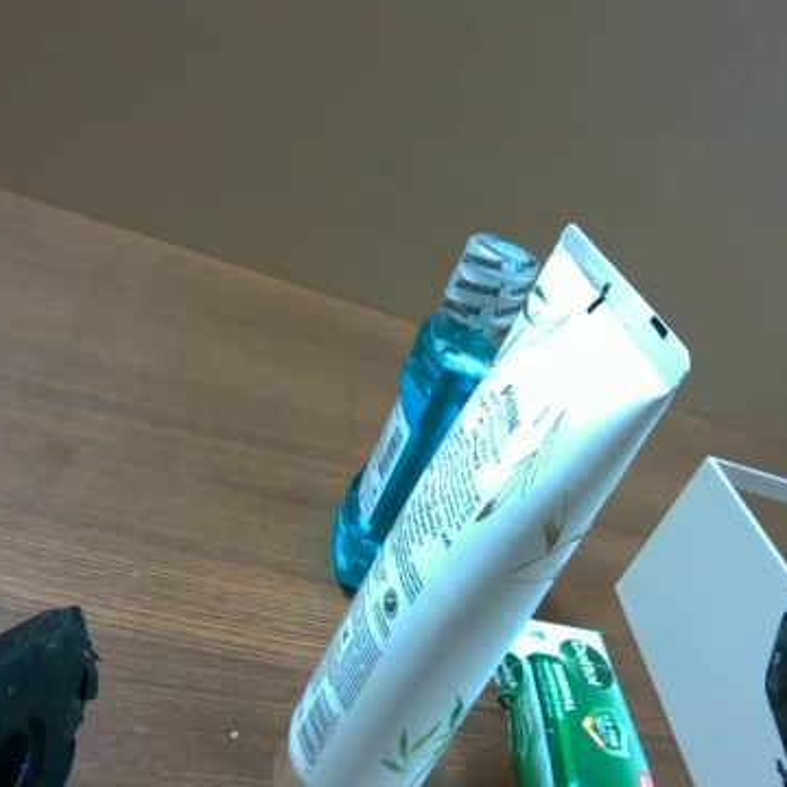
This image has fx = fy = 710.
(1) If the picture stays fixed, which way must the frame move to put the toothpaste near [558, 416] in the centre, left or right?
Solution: right
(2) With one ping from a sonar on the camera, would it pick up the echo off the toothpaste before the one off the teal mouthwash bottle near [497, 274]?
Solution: yes
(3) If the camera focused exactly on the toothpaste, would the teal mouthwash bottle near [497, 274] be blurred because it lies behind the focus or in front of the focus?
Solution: behind the focus
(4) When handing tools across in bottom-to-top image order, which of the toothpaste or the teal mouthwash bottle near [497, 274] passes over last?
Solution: the teal mouthwash bottle
